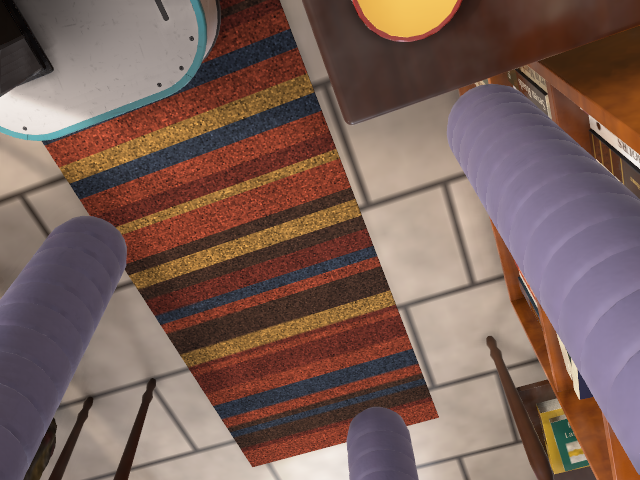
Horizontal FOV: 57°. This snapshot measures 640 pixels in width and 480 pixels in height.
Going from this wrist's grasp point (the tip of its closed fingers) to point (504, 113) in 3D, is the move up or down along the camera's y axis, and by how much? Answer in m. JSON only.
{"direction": "up", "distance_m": 0.028}

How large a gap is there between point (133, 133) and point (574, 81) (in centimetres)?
110.9

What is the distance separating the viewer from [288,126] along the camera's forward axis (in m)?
1.424

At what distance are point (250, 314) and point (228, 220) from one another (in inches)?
12.17

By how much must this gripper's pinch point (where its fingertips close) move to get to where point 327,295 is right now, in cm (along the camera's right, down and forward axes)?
(2.2, 14.9, 153.4)

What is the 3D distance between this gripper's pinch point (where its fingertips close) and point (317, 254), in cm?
146.6

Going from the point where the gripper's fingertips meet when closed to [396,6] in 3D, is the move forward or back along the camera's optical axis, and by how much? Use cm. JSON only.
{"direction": "forward", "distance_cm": 32.0}

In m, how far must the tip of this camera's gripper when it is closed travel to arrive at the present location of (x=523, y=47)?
0.438

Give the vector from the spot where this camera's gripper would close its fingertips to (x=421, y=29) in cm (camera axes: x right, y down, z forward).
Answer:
(8.1, -17.4, 32.9)

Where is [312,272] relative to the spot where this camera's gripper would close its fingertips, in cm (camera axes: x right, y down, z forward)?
(-2.0, 8.2, 149.4)

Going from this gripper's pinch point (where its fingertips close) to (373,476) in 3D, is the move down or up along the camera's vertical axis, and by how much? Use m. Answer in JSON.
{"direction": "down", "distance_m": 0.048}

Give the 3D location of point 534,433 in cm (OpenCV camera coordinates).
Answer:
(51.7, 46.7, 143.2)

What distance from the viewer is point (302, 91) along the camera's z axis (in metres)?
1.381

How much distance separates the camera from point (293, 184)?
150.1cm

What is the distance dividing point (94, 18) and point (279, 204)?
637 millimetres

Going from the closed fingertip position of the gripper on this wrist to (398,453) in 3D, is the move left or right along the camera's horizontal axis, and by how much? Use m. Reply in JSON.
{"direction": "right", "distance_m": 0.020}

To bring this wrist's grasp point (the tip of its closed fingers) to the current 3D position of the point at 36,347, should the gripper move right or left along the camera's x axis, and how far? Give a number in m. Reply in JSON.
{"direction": "left", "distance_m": 0.043}

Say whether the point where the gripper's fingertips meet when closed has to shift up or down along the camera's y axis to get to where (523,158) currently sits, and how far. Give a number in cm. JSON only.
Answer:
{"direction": "up", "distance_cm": 1.9}

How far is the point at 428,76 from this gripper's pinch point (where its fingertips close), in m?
0.415

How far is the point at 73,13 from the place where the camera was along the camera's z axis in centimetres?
104.4
